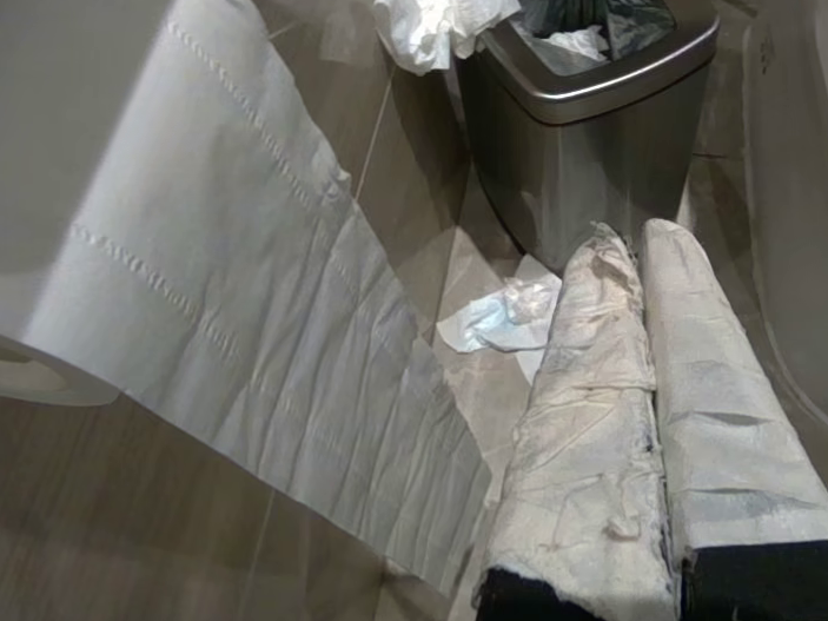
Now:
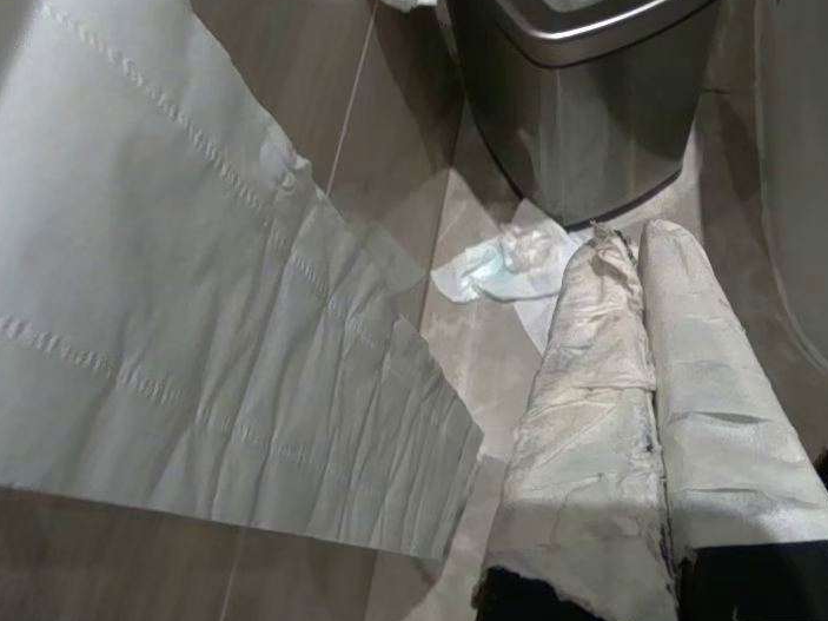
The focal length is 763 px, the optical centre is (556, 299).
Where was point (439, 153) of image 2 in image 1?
[447, 212]
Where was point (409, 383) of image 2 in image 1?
[424, 402]
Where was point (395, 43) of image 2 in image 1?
[409, 106]
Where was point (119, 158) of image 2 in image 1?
[213, 145]
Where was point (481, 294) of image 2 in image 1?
[484, 344]
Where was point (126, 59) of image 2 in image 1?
[223, 69]
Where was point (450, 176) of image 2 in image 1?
[456, 233]
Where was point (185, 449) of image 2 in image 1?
[242, 404]
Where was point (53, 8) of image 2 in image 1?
[175, 26]
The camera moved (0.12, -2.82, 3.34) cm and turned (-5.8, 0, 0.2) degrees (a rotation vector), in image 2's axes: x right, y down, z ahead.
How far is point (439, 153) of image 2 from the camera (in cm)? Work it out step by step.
Same point in image 1: (447, 212)
Lens distortion: small
With the camera's turn undone = (447, 212) rotated by (5.8, 0, -0.2) degrees = (445, 133)
Shift in y = 133 − 153 = -20 px
Pixels from centre = 133 − 299 = -166 px
Depth = (focal length × move down − pixels from centre × move ahead) / shift = (763 × (-2.82) − (-166) × 3.34) / (-20) = (-2151.66 − (-554.44)) / (-20) = -1597.22 / (-20) = 79.9 cm
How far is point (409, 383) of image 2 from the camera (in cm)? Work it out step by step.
Same point in image 1: (424, 402)
Lens distortion: small
With the camera's turn undone = (424, 402) rotated by (5.8, 0, -0.2) degrees = (425, 325)
Shift in y = 325 − 383 = -58 px
Pixels from centre = 325 − 299 = 26 px
Depth = (focal length × move down − pixels from centre × move ahead) / shift = (763 × (-2.82) − 26 × 3.34) / (-58) = (-2151.66 − 86.84) / (-58) = -2238.5 / (-58) = 38.6 cm
